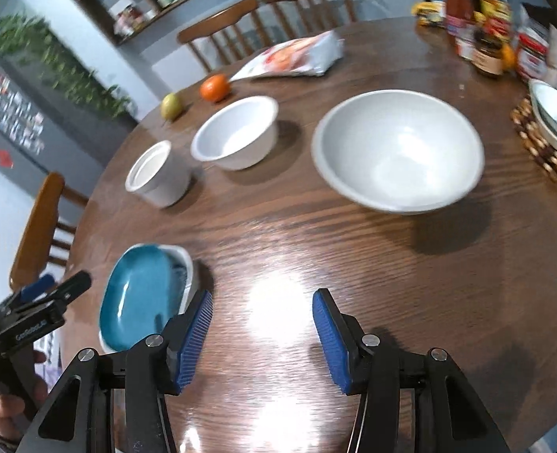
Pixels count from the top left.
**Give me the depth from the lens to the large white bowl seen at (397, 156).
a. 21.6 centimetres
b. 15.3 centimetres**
a

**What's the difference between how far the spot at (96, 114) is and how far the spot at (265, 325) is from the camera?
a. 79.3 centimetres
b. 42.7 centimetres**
a

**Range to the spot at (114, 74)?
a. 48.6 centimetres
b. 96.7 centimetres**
b

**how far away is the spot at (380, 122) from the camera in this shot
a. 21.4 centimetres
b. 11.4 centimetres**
a

